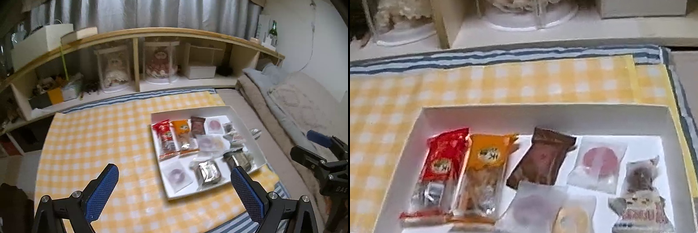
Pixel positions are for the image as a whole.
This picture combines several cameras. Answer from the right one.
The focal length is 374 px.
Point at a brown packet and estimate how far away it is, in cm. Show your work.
Location: (538, 158)
Edge pixels: (526, 153), (559, 171)
Size in pixels = √((559 - 526)² + (171 - 153)²) = 38 px
Physical size ≈ 4.4 cm
Distance from the camera = focal length × physical size / size in pixels = 374 × 4.4 / 38 = 43.3 cm
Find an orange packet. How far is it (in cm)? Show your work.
Location: (484, 176)
Edge pixels: (463, 171), (502, 180)
Size in pixels = √((502 - 463)² + (180 - 171)²) = 40 px
Physical size ≈ 4.5 cm
Distance from the camera = focal length × physical size / size in pixels = 374 × 4.5 / 40 = 42.1 cm
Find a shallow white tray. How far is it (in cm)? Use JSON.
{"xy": [538, 110], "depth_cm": 44.6}
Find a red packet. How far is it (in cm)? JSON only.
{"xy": [439, 170], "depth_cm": 41.4}
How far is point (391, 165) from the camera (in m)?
0.455
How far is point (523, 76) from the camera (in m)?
0.537
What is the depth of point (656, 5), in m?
0.629
